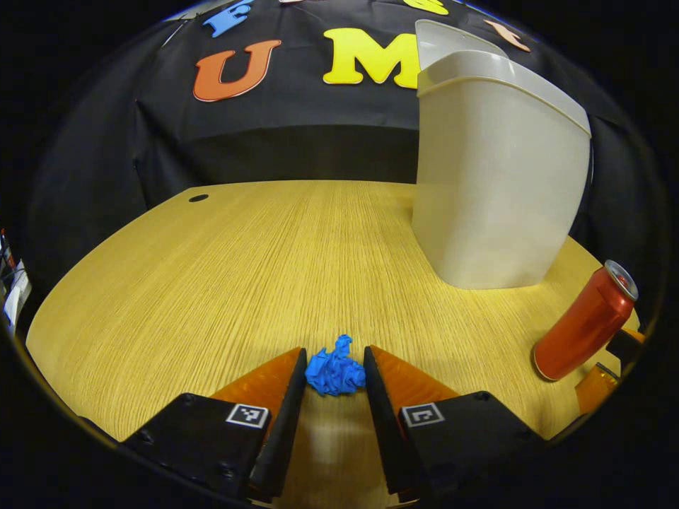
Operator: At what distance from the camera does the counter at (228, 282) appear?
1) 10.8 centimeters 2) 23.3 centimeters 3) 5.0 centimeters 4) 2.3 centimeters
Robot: 2
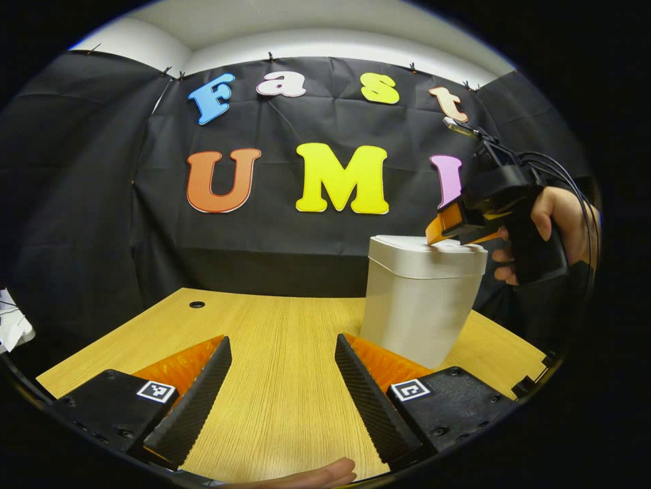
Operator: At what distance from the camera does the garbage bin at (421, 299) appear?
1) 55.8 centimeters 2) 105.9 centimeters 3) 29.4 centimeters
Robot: 3
